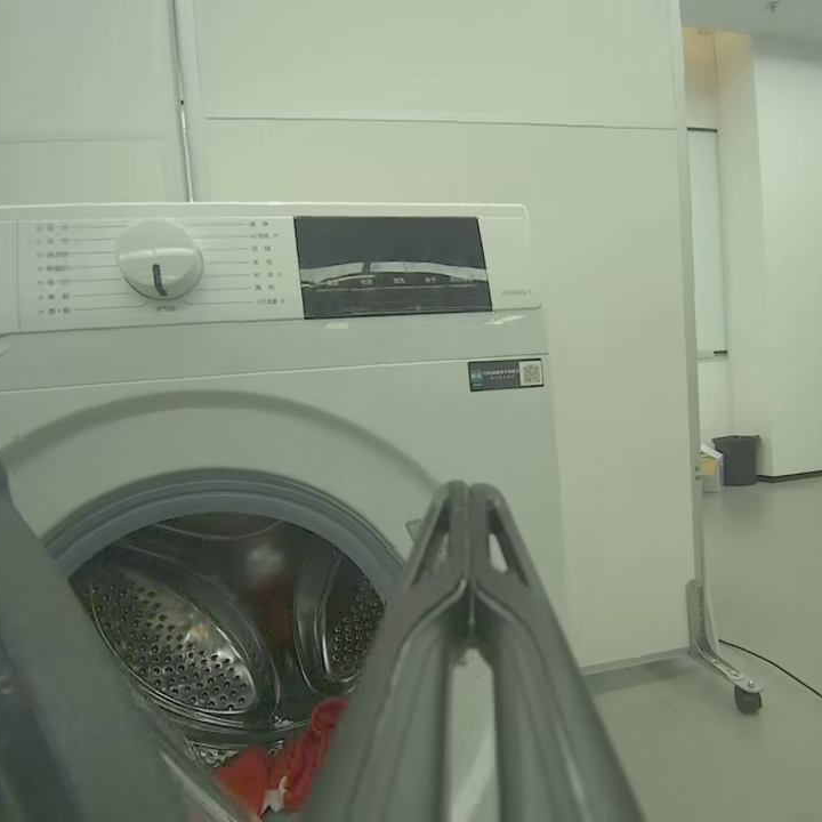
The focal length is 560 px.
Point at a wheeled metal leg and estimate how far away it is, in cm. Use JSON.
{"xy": [703, 652], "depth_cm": 117.1}
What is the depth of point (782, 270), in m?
2.953
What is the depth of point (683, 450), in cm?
117.5
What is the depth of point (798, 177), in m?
2.951
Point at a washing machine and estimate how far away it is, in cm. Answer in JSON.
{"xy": [226, 372], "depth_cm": 38.8}
